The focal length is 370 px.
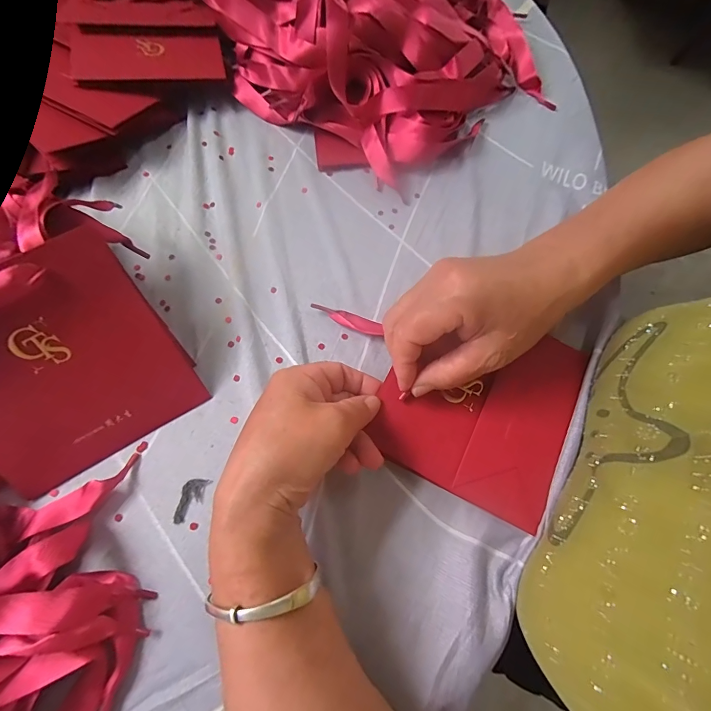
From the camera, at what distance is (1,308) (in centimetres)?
22.7

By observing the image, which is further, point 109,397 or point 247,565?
point 109,397

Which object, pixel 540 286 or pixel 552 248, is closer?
pixel 540 286

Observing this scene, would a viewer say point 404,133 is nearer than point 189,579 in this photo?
No

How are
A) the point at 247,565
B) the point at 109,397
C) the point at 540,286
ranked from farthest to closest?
the point at 109,397, the point at 540,286, the point at 247,565

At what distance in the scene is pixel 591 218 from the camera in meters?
0.247

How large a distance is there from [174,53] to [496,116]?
34.2 centimetres

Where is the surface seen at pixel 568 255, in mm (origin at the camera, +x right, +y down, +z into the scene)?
(129, -61, 225)

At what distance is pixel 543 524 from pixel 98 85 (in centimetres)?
53.7

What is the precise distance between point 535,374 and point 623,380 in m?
0.054

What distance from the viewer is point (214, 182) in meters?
0.366

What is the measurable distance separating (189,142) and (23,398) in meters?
0.286

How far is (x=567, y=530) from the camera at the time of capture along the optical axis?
210 mm

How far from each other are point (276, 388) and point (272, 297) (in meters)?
0.123

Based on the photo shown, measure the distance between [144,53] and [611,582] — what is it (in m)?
0.572

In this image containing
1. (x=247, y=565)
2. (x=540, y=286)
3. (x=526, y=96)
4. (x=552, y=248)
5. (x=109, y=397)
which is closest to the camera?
(x=247, y=565)

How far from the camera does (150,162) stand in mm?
381

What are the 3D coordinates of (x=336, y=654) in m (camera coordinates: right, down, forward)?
(-0.010, 0.147, 0.184)

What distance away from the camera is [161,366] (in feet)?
0.891

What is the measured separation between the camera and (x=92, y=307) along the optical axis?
0.817ft

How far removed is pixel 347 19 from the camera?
0.344 m

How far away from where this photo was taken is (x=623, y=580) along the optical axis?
17.4cm

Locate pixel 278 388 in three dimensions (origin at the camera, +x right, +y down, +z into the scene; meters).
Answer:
(-0.044, 0.019, 0.216)
